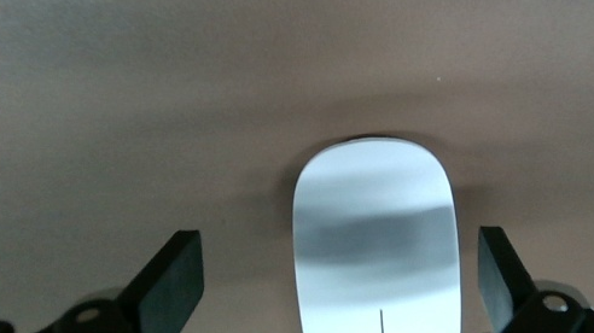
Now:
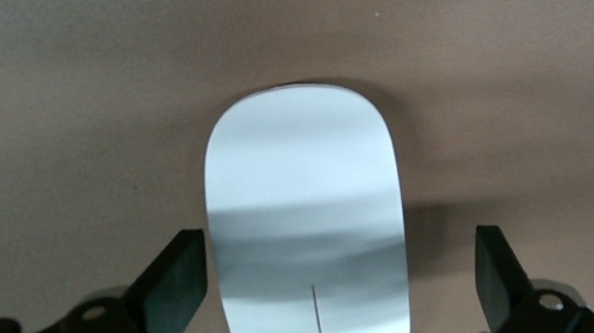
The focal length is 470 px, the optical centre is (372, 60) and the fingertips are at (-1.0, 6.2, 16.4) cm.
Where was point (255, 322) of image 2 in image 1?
out of view
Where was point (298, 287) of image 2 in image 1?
[369, 309]
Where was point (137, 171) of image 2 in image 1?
[228, 206]
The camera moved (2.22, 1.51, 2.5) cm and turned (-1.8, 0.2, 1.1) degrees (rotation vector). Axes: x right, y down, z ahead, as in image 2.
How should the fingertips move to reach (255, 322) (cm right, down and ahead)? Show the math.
Match in image 1: out of view, so can't triangulate
Depth ≈ 14.6 cm
Right of the camera = (x - centre x) · depth / focal length = (255 - 372) · 14.6 / 470 = -3.6 cm
Down from the camera = (y - centre y) · depth / focal length = (322 - 60) · 14.6 / 470 = 8.1 cm
From the fingertips = (right, down, depth) - fingertips = (-3.6, 8.1, 14.6) - (-1.0, 6.2, 16.4) = (-2.6, 1.9, -1.8) cm
Between the fingers? no
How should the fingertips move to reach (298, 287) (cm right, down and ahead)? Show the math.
Match in image 1: (369, 309)
Lens distortion: small
Corrected for the turn = (369, 309) rotated by (1.8, -0.2, -1.1) degrees = (372, 290)
Parallax in x = 372 - 298 = 74 px
Pixels from centre = 372 - 372 = 0 px
Depth = (focal length · move right - pixels from centre · move ahead) / parallax = (470 · 2.22 - 0 · 2.5) / 74 = (1043.4 - 0) / 74 = 1043.4 / 74 = 14.1 cm
Right of the camera = (x - centre x) · depth / focal length = (298 - 372) · 14.1 / 470 = -2.2 cm
Down from the camera = (y - centre y) · depth / focal length = (287 - 60) · 14.1 / 470 = 6.8 cm
From the fingertips = (right, down, depth) - fingertips = (-2.2, 6.8, 14.1) - (-1.0, 6.2, 16.4) = (-1.2, 0.6, -2.3) cm
Between the fingers? yes
